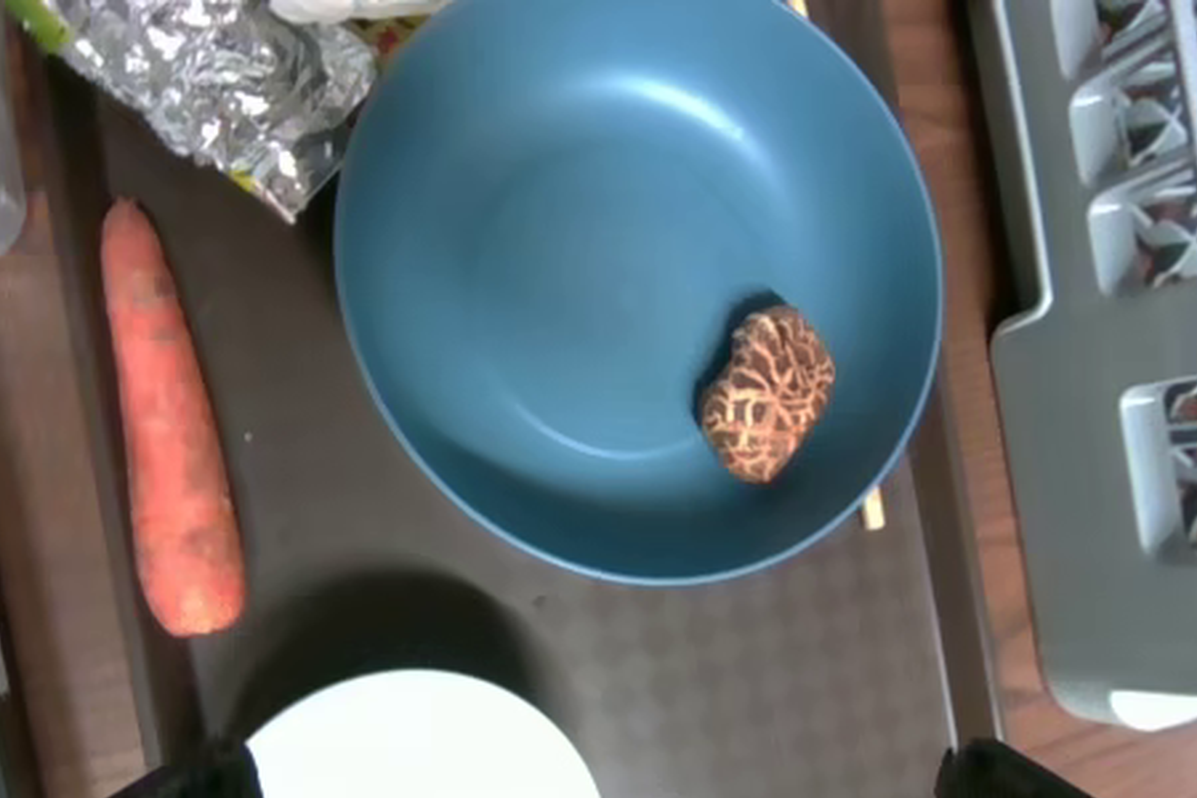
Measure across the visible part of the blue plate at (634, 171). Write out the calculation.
True size ≈ 19.9 cm
Opposite edges: (341, 292), (940, 292)
Apparent size = 940 − 341 = 599 px
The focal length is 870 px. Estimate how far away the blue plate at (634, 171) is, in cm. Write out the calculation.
Distance from the camera = focal length × true size ÷ apparent size = 870 × 19.9 ÷ 599 = 28.9 cm
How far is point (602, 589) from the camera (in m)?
0.310
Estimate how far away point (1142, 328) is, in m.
0.298
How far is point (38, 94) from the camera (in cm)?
26.0
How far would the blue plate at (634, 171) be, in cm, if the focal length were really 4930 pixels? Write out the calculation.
Distance from the camera = focal length × true size ÷ apparent size = 4930 × 19.9 ÷ 599 = 163.8 cm
